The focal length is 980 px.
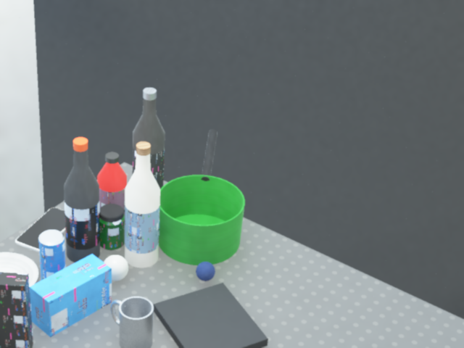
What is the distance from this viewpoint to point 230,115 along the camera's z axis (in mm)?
4341

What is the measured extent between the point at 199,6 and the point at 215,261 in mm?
3241

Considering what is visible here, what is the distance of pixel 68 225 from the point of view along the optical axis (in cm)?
215.9

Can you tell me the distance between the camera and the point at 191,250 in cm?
220.2

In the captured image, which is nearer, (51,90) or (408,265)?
(408,265)

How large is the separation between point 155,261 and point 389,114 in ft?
7.996

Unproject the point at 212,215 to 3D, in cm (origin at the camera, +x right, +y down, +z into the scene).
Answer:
(-4.8, 10.1, 237.9)

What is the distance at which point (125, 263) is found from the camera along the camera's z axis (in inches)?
84.39

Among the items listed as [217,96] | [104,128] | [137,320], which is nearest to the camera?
[137,320]

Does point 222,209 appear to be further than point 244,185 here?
No

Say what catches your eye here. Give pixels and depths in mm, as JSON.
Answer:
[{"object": "ball", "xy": [205, 271], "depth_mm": 2156}, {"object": "mug", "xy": [134, 322], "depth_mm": 1933}]

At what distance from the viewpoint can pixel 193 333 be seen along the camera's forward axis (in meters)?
2.010

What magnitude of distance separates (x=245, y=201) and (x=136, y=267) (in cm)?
162.5

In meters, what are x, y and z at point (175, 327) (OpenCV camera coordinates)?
(-0.116, 0.315, 2.023)

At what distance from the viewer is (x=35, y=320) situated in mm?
2022

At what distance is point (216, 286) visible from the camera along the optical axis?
2139 mm

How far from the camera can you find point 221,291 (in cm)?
212.4

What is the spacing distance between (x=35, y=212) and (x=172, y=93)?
171.6cm
